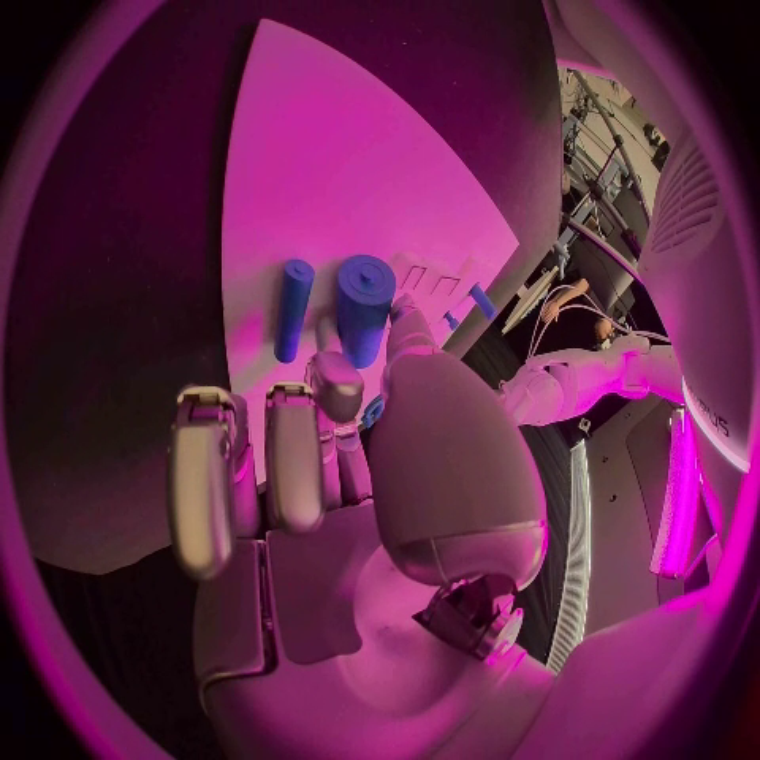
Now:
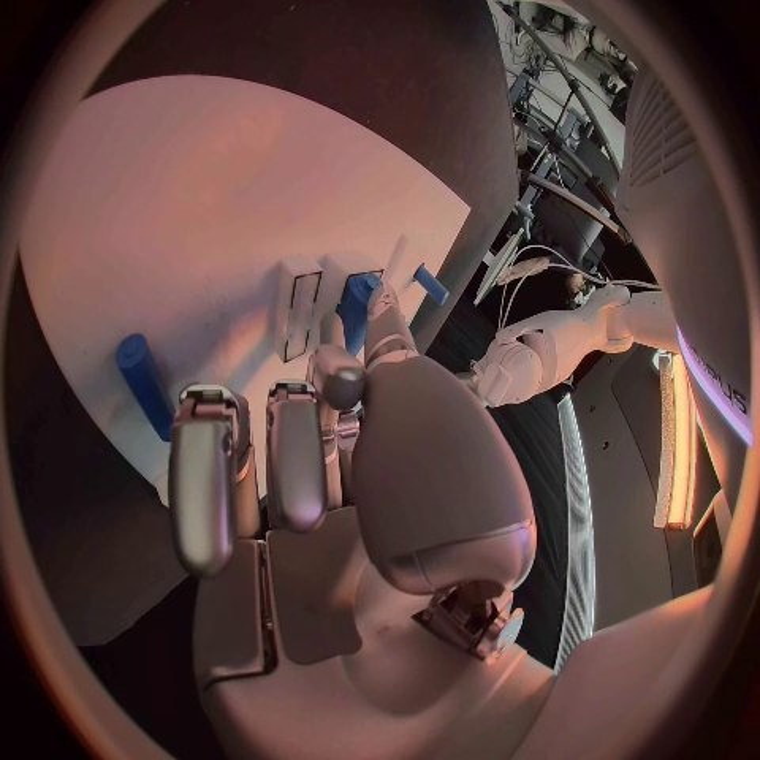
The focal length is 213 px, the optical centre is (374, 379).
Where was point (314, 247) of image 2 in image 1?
[419, 247]
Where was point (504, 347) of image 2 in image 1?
[531, 373]
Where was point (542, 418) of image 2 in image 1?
[554, 459]
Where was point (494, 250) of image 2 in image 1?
[528, 284]
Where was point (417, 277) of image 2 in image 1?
[471, 293]
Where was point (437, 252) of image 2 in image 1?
[487, 276]
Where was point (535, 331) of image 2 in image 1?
[561, 364]
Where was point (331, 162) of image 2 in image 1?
[446, 191]
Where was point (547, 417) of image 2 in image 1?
[559, 459]
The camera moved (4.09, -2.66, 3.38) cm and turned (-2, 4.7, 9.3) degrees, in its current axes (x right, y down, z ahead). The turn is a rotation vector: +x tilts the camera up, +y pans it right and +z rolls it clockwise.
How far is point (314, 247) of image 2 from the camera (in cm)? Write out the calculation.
In image 1: (419, 247)
Lens distortion: too large to triangulate
Estimated depth ≈ 10.7 cm
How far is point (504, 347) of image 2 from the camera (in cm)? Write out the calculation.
In image 1: (531, 373)
Lens distortion: too large to triangulate
Estimated depth ≈ 32.6 cm
